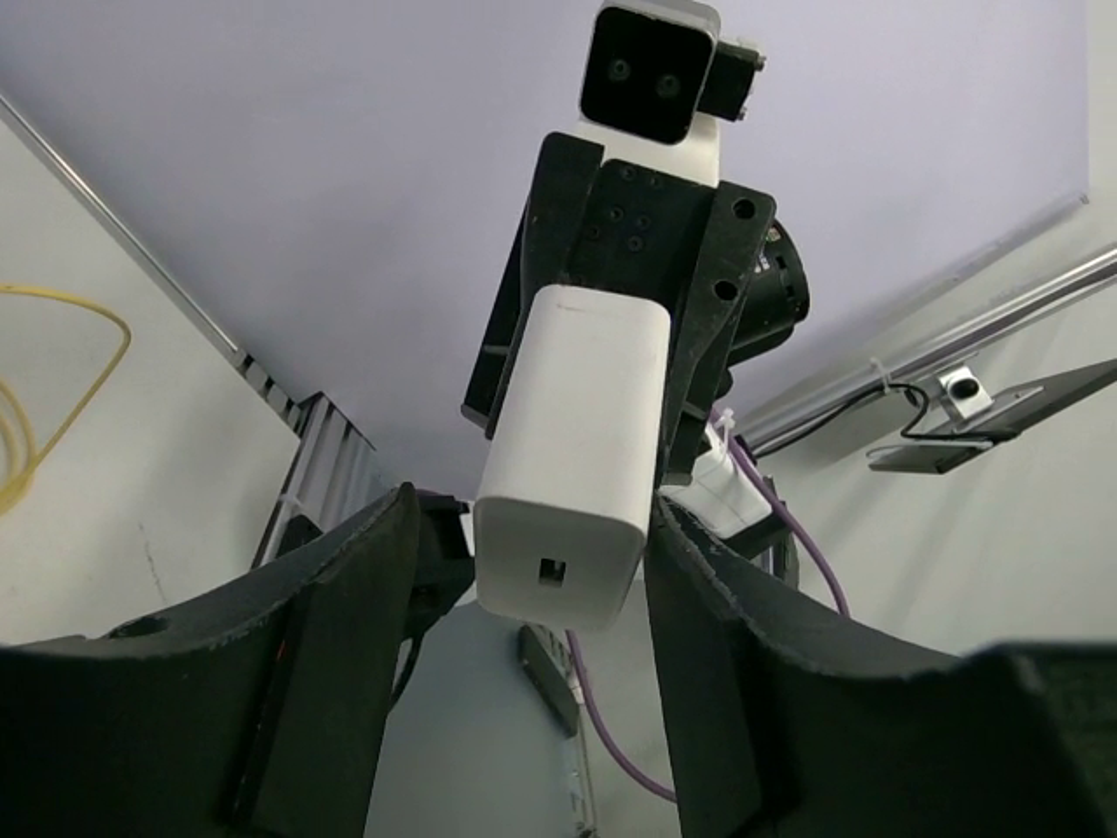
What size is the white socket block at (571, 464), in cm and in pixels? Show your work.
Physical span ≈ 7.4 cm
Edges: (540, 622), (606, 292)
Span in the image = sqrt((606 - 540)^2 + (622 - 292)^2) = 337 px
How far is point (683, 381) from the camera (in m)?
0.19
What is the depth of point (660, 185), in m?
0.23
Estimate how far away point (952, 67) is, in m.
0.64
